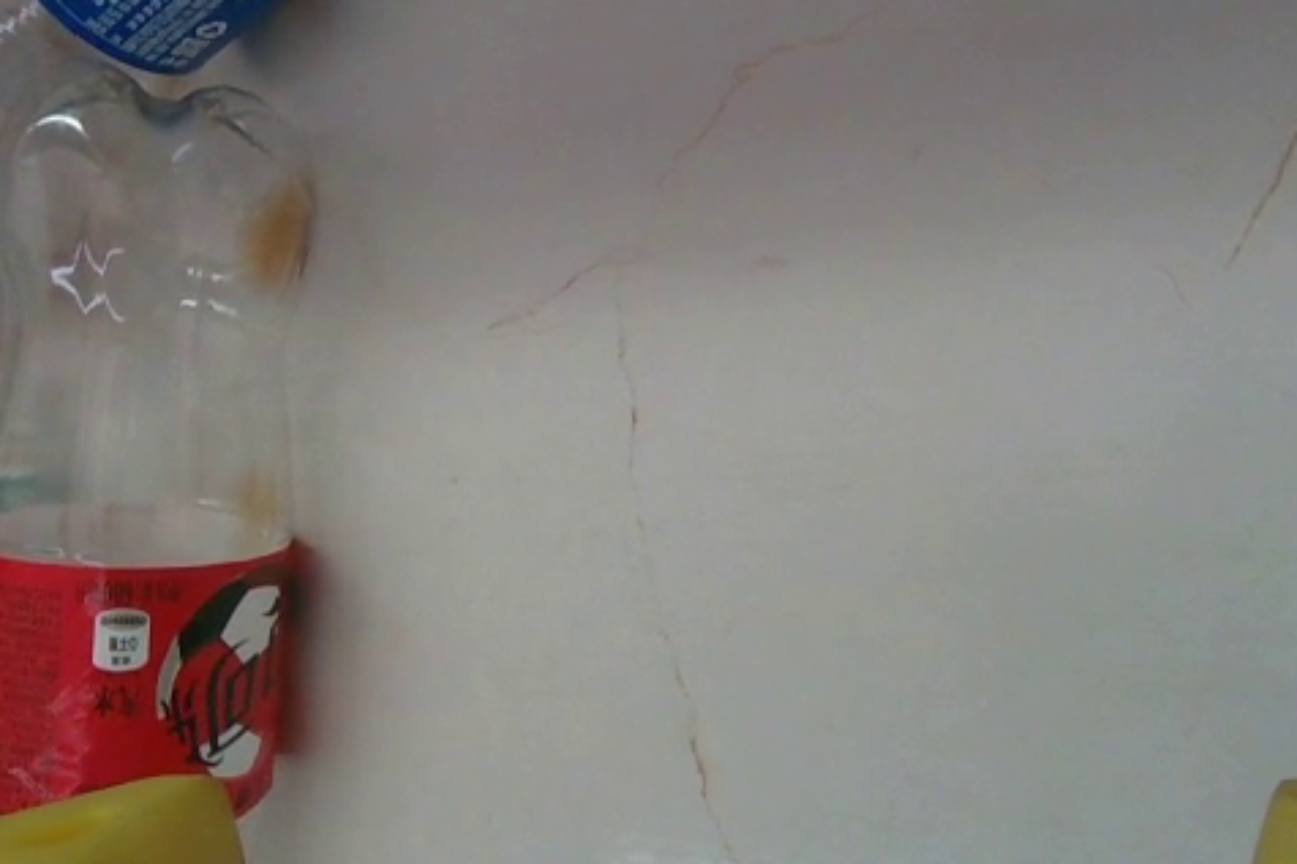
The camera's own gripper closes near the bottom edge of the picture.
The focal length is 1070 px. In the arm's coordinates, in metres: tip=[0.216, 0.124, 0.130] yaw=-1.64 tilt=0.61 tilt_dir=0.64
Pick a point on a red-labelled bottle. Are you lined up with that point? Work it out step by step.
Red-labelled bottle: pixel (126, 590)
Going straight down, the gripper lands at: (1006, 626)
Offset right in the picture ≈ -0.171 m
Offset up in the picture ≈ 0.002 m
Picture right, in the arm's axes = (cos(yaw), sin(yaw)) = (cos(-1.64), sin(-1.64)) = (-0.069, -0.998)
Picture up, in the arm's axes = (-sin(yaw), cos(yaw)) = (0.998, -0.069)
Move = offset right * picture right + offset up * picture up = -0.171 * (-0.069, -0.998) + 0.002 * (0.998, -0.069) = (0.014, 0.171) m
Target = tip + move = (0.216, 0.124) + (0.014, 0.171) = (0.230, 0.295) m
Length of the move = sqrt(0.014^2 + 0.171^2) = 0.172 m
Lined up (within 0.02 m)? 0.172 >= 0.02, so no
